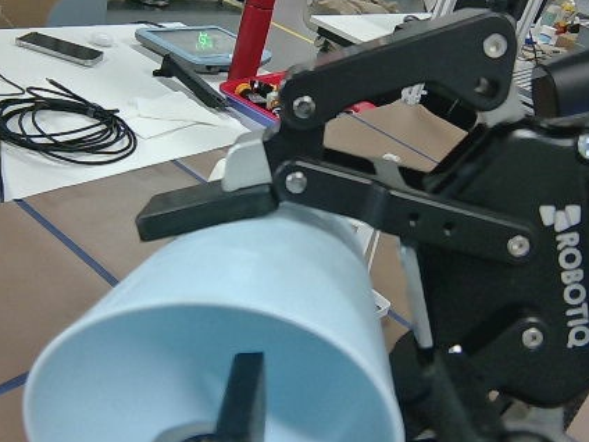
<question>lateral delta fingertips to the light blue cup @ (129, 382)
Report lengths in metres. Digits only. Count right as positive.</question>
<answer>-0.060</answer>
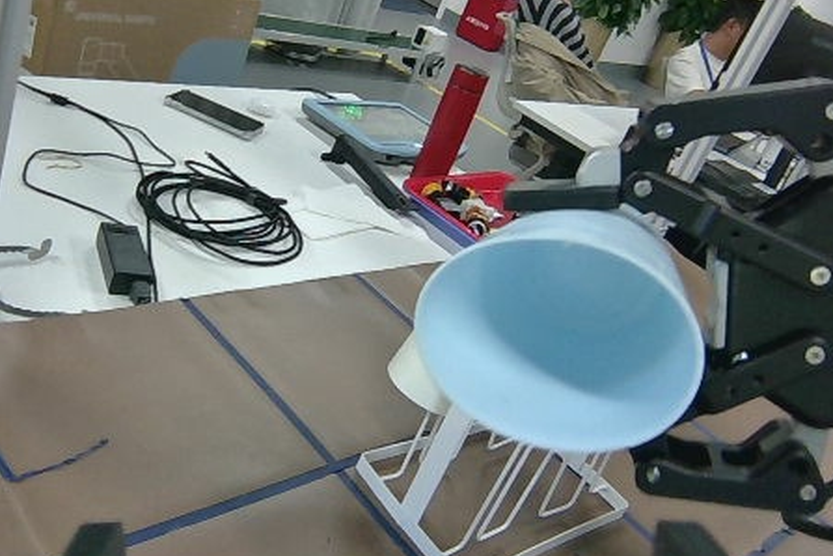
<question>lateral delta fingertips to the light blue cup
Report lengths in metres. Digits only. Use signs: + is right.</question>
<answer>+0.073</answer>
